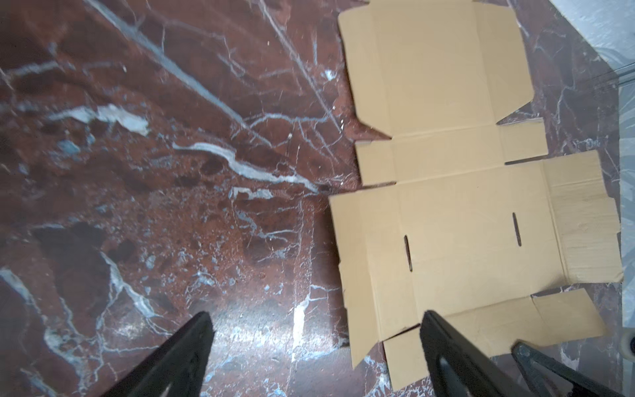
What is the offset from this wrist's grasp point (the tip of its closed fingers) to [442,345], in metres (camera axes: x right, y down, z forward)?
(0.044, -0.002, -0.017)

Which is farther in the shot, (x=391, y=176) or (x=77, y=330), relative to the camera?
(x=391, y=176)

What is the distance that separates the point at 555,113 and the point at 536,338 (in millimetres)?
391

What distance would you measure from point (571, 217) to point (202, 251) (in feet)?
1.452

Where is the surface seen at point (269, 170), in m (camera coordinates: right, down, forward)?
(-0.042, -0.022, 0.203)

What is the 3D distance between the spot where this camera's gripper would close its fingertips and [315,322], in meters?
0.128

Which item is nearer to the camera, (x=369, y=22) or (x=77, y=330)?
(x=77, y=330)

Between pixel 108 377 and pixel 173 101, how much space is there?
19.0 cm

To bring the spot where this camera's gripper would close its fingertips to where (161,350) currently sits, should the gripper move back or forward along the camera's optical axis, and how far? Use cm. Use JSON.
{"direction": "back", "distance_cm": 2.3}

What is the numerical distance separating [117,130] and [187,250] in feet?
0.315

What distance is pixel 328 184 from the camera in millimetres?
225

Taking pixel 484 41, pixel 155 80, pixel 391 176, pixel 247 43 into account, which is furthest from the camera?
pixel 484 41

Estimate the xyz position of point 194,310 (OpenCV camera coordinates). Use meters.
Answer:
(-0.094, 0.082, 0.173)

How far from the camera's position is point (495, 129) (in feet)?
0.958

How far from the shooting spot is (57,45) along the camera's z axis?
153mm

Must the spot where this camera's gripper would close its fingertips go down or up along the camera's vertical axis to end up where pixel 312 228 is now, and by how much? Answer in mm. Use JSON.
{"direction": "up", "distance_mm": 22}

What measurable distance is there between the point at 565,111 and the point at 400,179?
44.6 cm

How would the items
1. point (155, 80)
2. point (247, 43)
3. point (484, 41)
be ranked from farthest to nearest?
point (484, 41), point (247, 43), point (155, 80)

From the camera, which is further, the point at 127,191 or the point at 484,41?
the point at 484,41

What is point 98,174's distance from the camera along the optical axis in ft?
0.513

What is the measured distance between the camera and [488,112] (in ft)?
0.963

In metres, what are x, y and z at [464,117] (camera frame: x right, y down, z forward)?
(0.189, -0.095, 0.284)

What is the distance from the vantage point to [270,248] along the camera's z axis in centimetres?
19.8

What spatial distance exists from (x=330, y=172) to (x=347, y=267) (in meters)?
0.089

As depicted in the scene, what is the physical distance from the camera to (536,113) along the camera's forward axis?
39.0 cm

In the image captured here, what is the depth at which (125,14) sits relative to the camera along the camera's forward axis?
169 millimetres

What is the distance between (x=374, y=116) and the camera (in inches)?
9.91
